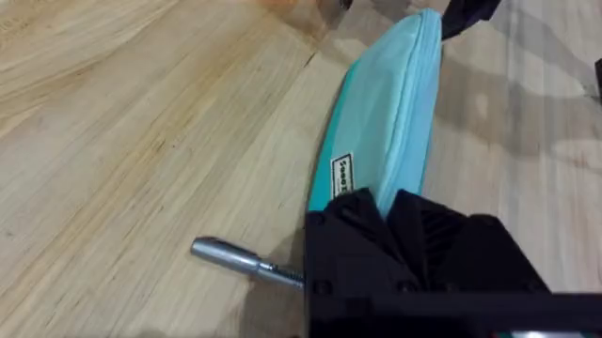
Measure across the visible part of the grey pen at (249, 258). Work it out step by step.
True size ≈ 1.5 cm
Opposite edges: (244, 273), (252, 251)
Apparent size = sqrt((252 - 244)^2 + (273 - 251)^2) = 23 px
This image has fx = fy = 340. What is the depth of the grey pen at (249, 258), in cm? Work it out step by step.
Depth = focal length * true size / apparent size = 340 * 1.5 / 23 = 22.2 cm
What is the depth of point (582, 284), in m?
0.308
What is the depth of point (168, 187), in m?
0.239
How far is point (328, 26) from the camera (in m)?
0.383
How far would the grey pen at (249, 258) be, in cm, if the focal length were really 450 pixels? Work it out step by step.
Depth = focal length * true size / apparent size = 450 * 1.5 / 23 = 29.3 cm
